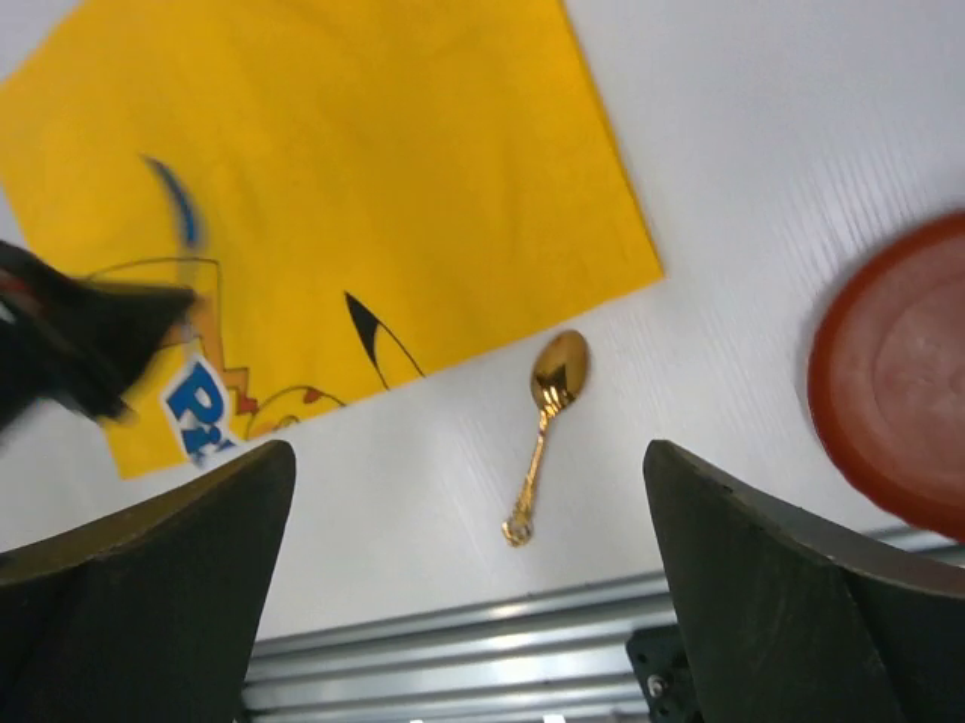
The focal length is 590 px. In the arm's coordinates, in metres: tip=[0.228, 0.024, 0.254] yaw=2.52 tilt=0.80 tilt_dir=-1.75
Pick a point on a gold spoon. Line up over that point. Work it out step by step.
Gold spoon: at (548, 414)
Spot straight below the gripper: (629, 340)
Gap right in the image ≈ -0.052 m
Gap up in the image ≈ -0.054 m
Image right, in the arm's axes = (cos(yaw), sin(yaw)) = (cos(2.52), sin(2.52)) = (-0.813, 0.582)
Image up, in the arm's axes = (-sin(yaw), cos(yaw)) = (-0.582, -0.813)
Move = gap right × image right + gap up × image up = -0.052 × (-0.813, 0.582) + (-0.054) × (-0.582, -0.813) = (0.074, 0.014) m
Goal = tip + move = (0.228, 0.024) + (0.074, 0.014) = (0.302, 0.038) m
Length of the move = √(0.074² + 0.014²) = 0.075 m
Lined up already (within 0.02 m)? 0.075 ≥ 0.02, so no
